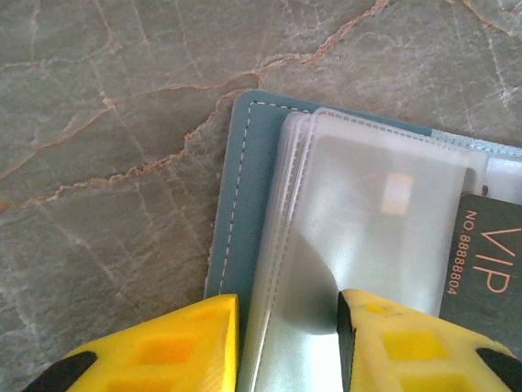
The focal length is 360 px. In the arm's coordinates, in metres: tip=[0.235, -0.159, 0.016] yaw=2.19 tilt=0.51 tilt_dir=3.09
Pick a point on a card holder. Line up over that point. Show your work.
Card holder: at (365, 193)
Spot straight below the gripper: (293, 309)
Error right in the picture ≈ 0.018 m
Error up in the picture ≈ 0.030 m
Picture right, in the arm's axes = (cos(yaw), sin(yaw)) = (cos(2.19), sin(2.19)) = (-0.580, 0.814)
Picture up, in the arm's axes = (-sin(yaw), cos(yaw)) = (-0.814, -0.580)
Move = error right × picture right + error up × picture up = 0.018 × (-0.580, 0.814) + 0.030 × (-0.814, -0.580) = (-0.035, -0.003) m
Goal = tip + move = (0.235, -0.159) + (-0.035, -0.003) = (0.200, -0.162) m
Length of the move = √((-0.035)² + (-0.003)²) = 0.035 m
Lined up already (within 0.02 m)? 0.035 ≥ 0.02, so no
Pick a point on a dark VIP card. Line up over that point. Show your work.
Dark VIP card: at (516, 283)
Spot straight below the gripper: (293, 309)
Error right in the picture ≈ 0.060 m
Error up in the picture ≈ 0.004 m
Picture right, in the arm's axes = (cos(yaw), sin(yaw)) = (cos(2.19), sin(2.19)) = (-0.580, 0.814)
Picture up, in the arm's axes = (-sin(yaw), cos(yaw)) = (-0.814, -0.580)
Move = error right × picture right + error up × picture up = 0.060 × (-0.580, 0.814) + 0.004 × (-0.814, -0.580) = (-0.038, 0.047) m
Goal = tip + move = (0.235, -0.159) + (-0.038, 0.047) = (0.197, -0.112) m
Length of the move = √((-0.038)² + 0.047²) = 0.060 m
Lined up already (within 0.02 m)? 0.060 ≥ 0.02, so no
